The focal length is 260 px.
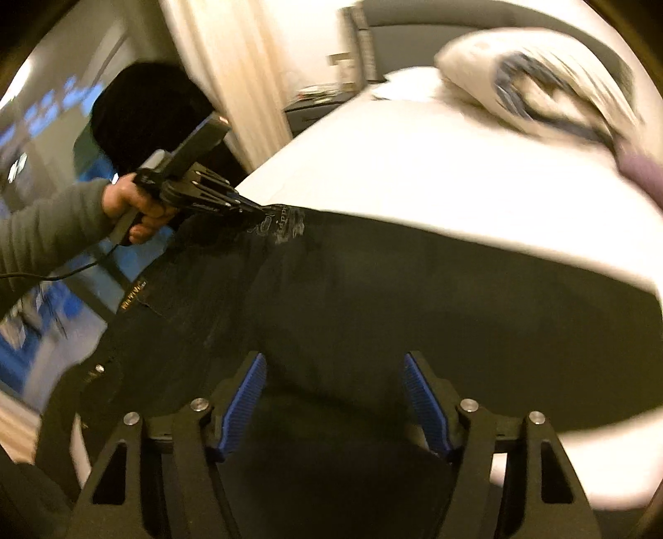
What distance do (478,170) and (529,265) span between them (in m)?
0.284

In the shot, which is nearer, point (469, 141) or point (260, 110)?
point (469, 141)

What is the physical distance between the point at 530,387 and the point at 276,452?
23.8cm

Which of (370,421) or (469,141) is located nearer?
(370,421)

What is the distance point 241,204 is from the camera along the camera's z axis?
337 mm

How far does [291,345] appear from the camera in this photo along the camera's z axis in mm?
242

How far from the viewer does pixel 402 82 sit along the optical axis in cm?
98.4

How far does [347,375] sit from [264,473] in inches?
4.74

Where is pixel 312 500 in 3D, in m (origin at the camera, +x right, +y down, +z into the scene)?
(-0.014, 0.175, 0.153)

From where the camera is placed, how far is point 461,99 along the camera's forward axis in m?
0.764

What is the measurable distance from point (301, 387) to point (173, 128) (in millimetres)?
1150

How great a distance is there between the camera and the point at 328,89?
144.9 centimetres

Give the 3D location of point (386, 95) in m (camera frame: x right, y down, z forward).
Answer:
(0.280, -0.933, 0.971)

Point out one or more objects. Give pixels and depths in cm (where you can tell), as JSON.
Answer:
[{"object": "cream curtain", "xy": [223, 70]}, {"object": "mattress", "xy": [435, 174], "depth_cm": 43.8}, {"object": "patterned pillow", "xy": [546, 83]}, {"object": "emblem", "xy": [286, 226]}, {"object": "pants", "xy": [373, 299], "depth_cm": 25.9}]

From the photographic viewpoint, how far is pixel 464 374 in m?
0.192

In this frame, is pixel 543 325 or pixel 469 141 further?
pixel 469 141

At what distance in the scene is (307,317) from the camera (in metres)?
0.260

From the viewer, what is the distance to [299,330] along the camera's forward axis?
25.1 centimetres
